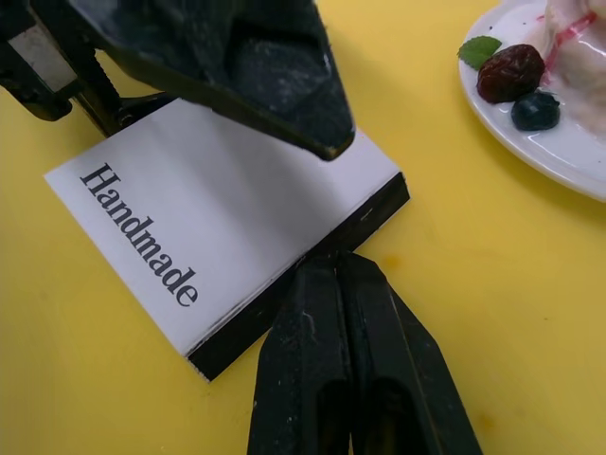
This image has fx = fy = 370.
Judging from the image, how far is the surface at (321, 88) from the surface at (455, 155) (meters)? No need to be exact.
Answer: 0.09 m
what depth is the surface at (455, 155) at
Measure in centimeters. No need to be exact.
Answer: 13 cm
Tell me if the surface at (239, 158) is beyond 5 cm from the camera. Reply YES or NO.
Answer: YES
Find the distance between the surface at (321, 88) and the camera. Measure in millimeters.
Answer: 61 mm
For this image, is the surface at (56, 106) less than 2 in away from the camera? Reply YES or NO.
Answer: NO
